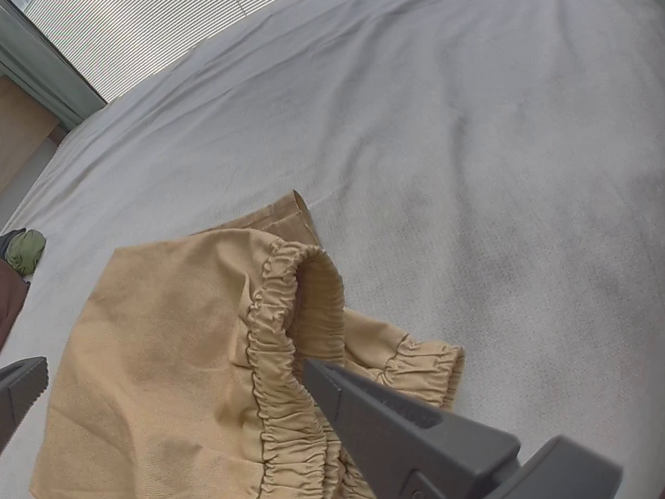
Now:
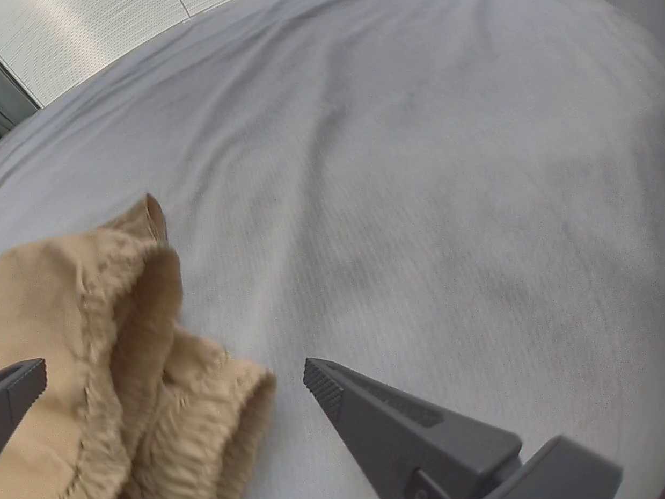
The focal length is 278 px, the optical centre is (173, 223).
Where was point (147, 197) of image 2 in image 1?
[294, 193]
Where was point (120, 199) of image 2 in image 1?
[249, 195]
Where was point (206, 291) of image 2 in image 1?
[373, 285]
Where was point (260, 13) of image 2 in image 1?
[344, 6]
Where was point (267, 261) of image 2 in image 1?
[429, 257]
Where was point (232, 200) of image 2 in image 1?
[382, 199]
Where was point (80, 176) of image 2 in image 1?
[188, 170]
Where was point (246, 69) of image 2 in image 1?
[353, 65]
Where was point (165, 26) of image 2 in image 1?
[232, 18]
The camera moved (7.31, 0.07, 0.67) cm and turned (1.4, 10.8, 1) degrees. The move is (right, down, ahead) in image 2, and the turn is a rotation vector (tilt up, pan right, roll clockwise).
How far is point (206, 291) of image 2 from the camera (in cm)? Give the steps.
Same point in image 1: (373, 285)
Lens distortion: too large to triangulate
Depth by eye ≈ 15.5 cm
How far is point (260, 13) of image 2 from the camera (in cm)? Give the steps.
Same point in image 1: (344, 6)
Lens distortion: too large to triangulate
Depth by eye ≈ 46.9 cm
